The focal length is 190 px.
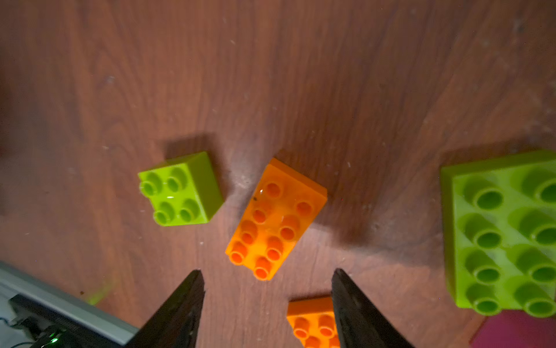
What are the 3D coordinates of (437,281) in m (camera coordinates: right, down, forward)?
(0.085, 0.052, 0.099)

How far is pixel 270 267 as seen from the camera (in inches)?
4.28

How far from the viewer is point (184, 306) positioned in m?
0.076

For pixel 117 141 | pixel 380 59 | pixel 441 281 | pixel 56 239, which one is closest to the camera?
pixel 380 59

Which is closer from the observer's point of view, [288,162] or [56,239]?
[288,162]

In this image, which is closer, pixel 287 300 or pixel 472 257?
pixel 472 257

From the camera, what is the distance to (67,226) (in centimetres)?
17.8

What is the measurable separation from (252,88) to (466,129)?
8.9 centimetres

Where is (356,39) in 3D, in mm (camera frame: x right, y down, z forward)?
(33, -47, 75)

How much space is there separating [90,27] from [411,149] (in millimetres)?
173

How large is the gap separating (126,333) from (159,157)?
23.5 centimetres

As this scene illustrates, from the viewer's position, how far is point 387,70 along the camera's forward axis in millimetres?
76

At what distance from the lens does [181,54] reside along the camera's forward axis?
0.096 m

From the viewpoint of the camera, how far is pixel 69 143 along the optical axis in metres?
0.141

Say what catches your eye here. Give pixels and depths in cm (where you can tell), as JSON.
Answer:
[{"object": "long green brick", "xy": [505, 235]}, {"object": "short lime-green brick", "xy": [180, 189], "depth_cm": 9.5}, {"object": "long orange brick", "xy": [277, 220], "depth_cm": 9.9}]

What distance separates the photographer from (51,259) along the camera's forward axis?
0.677ft

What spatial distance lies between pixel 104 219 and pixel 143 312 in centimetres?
10.1

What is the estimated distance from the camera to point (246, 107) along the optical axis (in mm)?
96
